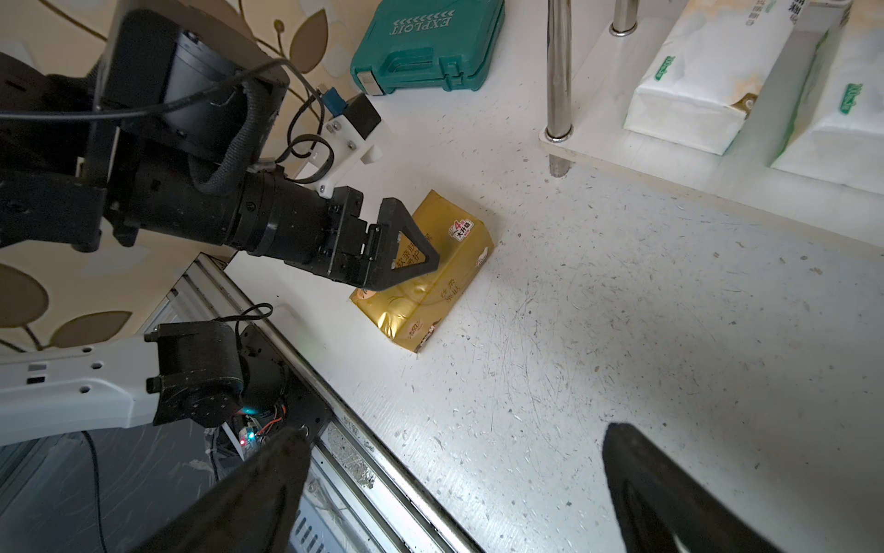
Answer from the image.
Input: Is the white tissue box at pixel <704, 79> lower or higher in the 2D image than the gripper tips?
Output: higher
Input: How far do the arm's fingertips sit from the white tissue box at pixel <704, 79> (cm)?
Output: about 34.0 cm
